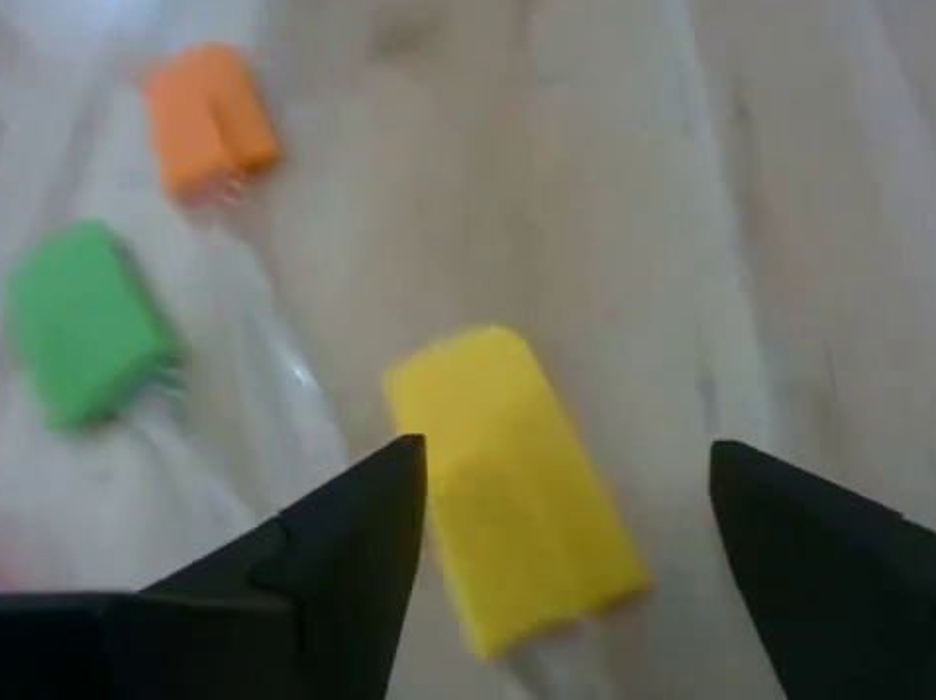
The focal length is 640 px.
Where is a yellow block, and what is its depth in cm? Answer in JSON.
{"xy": [511, 487], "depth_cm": 11.6}
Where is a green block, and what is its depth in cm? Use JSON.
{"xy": [87, 320], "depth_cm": 15.1}
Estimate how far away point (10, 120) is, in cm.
20.5
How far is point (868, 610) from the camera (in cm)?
6.7
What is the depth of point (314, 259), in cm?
15.3
